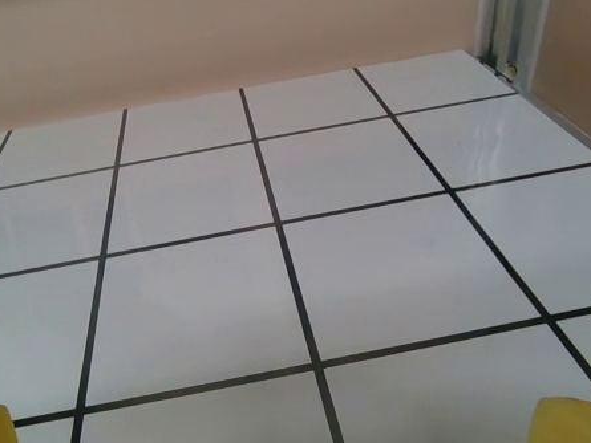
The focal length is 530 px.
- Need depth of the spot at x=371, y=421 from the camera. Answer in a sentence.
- The estimated depth of the spot at x=371, y=421 from the camera is 197 mm.
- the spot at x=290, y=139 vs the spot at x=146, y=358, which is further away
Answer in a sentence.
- Of the spot at x=290, y=139 and the spot at x=146, y=358, the one sitting further away is the spot at x=290, y=139.
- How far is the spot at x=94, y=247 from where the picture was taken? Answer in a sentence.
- Seen from the camera, the spot at x=94, y=247 lies at a depth of 295 mm.
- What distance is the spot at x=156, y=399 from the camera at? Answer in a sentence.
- The spot at x=156, y=399 lies at roughly 211 mm from the camera.
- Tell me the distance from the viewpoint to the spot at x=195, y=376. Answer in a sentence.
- The distance between the lens and the spot at x=195, y=376 is 218 mm.
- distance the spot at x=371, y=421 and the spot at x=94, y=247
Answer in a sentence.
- The distance separating the spot at x=371, y=421 and the spot at x=94, y=247 is roughly 184 mm.
